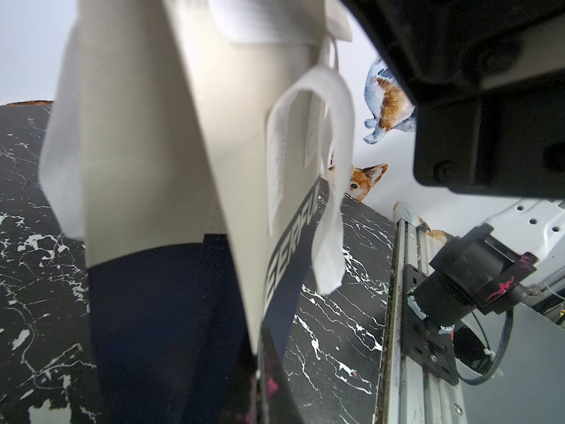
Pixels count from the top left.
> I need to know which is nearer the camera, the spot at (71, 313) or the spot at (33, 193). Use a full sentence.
The spot at (71, 313) and the spot at (33, 193) differ in depth, and the closer of them is the spot at (71, 313).
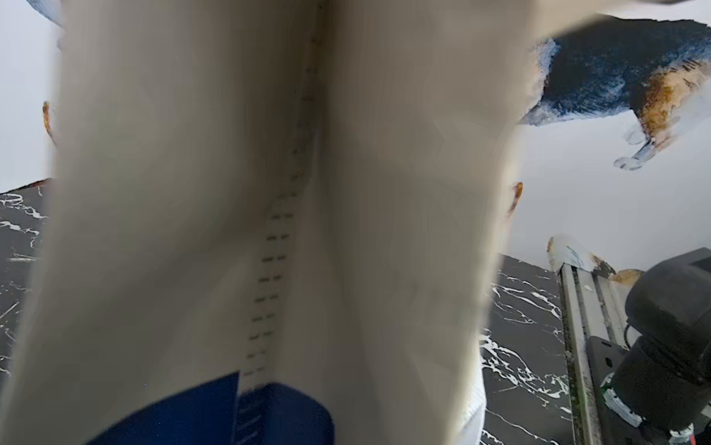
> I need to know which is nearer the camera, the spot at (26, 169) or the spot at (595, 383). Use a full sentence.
The spot at (26, 169) and the spot at (595, 383) differ in depth, and the closer of them is the spot at (595, 383).
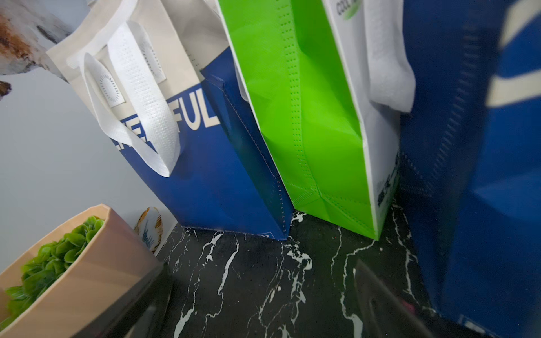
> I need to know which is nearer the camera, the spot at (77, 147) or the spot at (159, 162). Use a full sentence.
The spot at (77, 147) and the spot at (159, 162) differ in depth, and the closer of them is the spot at (159, 162).
